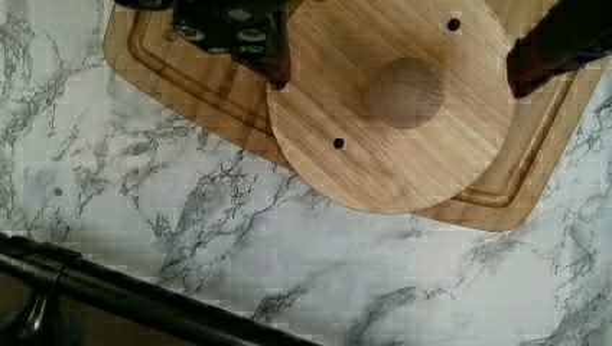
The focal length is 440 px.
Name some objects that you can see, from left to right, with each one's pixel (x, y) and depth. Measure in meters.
1. black metal rail: [54, 271]; 0.237 m
2. wooden cutting board: [225, 98]; 0.286 m

